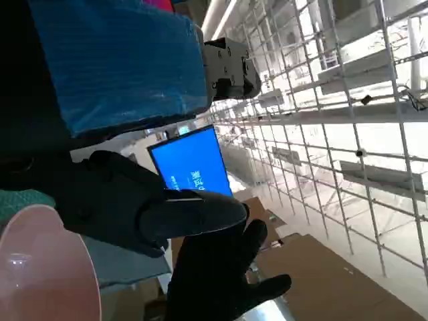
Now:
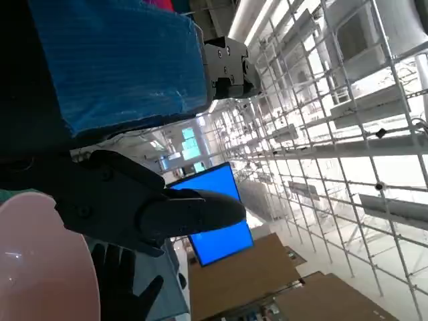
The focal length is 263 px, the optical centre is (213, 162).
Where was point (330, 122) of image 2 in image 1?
[317, 88]
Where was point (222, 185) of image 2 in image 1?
[206, 149]
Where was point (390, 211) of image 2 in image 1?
[367, 177]
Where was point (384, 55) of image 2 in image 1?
[377, 17]
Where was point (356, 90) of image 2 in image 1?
[345, 55]
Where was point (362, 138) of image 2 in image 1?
[348, 105]
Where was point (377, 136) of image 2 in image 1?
[362, 103]
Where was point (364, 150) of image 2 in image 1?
[348, 117]
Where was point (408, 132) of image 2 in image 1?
[393, 100]
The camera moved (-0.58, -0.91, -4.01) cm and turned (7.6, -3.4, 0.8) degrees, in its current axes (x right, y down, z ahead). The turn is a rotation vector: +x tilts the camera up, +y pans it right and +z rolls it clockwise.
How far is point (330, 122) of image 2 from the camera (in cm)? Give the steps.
Match in image 1: (317, 88)
Lens distortion: small
Corrected for the turn = (317, 88) rotated by (-7.6, 3.4, -0.8) degrees = (331, 122)
Shift in x = 331 - 330 = 1 px, too small to triangulate
Depth ~ 362.3 cm
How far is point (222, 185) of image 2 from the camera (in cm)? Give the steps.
Match in image 1: (206, 149)
Lens distortion: small
Corrected for the turn = (206, 149) rotated by (-7.6, 3.4, -0.8) degrees = (222, 184)
Shift in y = 184 - 185 = -1 px, too small to triangulate
Depth ~ 143.8 cm
